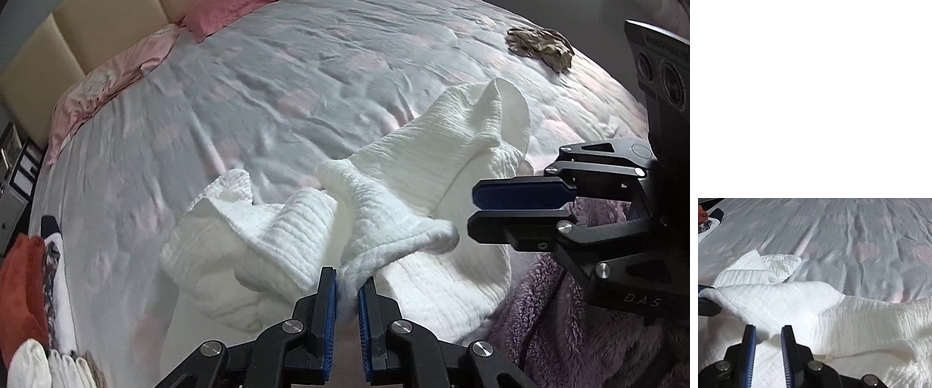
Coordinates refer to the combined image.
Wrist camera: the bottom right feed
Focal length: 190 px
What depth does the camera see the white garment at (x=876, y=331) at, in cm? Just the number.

20.3

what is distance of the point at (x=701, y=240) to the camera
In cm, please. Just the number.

58.4

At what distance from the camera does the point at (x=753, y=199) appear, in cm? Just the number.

85.4

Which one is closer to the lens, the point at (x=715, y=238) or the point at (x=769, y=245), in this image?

point at (x=769, y=245)

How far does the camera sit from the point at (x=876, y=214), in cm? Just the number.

54.3

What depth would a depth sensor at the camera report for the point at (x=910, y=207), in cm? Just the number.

56.5

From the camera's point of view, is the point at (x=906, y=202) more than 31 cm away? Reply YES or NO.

YES

